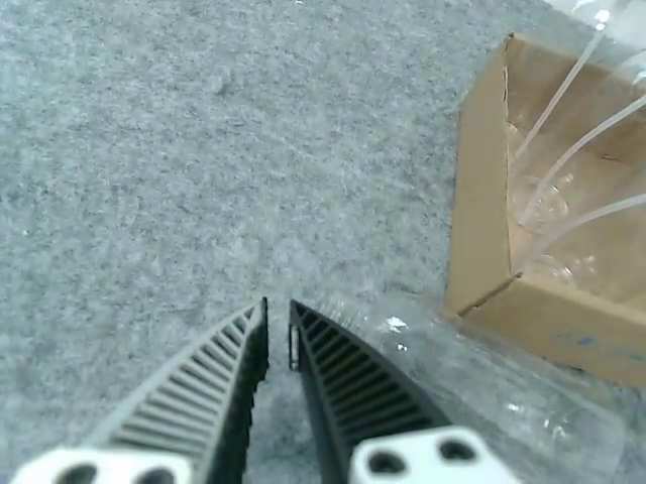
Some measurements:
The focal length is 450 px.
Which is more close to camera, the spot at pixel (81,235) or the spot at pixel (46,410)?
It looks like the spot at pixel (46,410) is nearer.

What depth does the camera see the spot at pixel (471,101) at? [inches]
Roughly 11.6 inches.

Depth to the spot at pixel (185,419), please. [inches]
It's 3.5 inches away.

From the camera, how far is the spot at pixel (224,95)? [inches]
Looks like 10.1 inches.

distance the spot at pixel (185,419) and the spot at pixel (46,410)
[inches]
Roughly 4.3 inches in a straight line.

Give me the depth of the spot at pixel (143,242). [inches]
8.0 inches from the camera.

